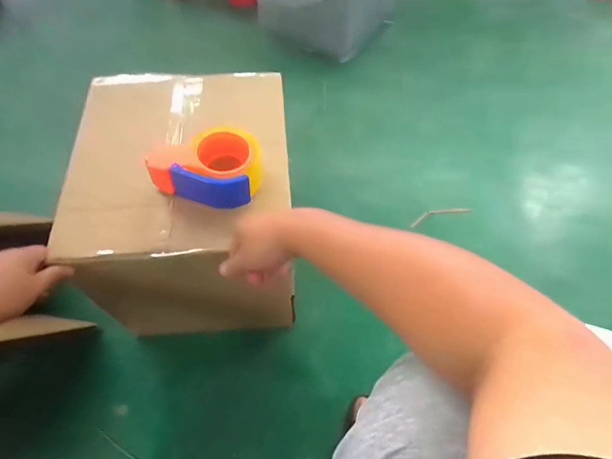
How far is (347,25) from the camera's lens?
115.0cm

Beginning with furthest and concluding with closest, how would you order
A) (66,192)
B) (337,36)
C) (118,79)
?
(337,36) > (118,79) > (66,192)

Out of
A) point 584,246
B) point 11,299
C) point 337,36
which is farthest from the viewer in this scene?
point 337,36

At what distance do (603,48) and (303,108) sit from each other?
1.112 m

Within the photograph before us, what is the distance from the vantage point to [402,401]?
1.074ft

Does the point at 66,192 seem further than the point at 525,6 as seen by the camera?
No

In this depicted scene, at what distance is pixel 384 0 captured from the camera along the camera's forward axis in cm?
118.8

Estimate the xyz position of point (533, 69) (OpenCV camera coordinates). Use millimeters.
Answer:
(768, -540, 1336)

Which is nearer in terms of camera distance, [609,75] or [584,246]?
[584,246]

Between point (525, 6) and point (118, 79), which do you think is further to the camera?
point (525, 6)

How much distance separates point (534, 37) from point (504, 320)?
1479 millimetres

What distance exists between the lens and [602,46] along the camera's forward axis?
137.9 cm

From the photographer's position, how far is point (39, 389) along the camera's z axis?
2.469 feet

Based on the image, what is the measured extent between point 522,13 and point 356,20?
673mm

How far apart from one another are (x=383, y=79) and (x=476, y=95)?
30.2 centimetres

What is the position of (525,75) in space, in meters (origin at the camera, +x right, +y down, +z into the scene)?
(0.737, -0.515, 1.324)

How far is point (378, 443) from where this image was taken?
0.325 meters

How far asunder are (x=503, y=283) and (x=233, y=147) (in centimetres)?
39.1

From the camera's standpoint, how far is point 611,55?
53.86 inches

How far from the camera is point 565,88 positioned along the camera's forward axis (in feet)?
4.362

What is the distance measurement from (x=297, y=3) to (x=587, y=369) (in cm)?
117.4

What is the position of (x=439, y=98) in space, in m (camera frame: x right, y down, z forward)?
(0.413, -0.406, 1.225)

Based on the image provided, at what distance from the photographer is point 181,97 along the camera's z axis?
0.644m
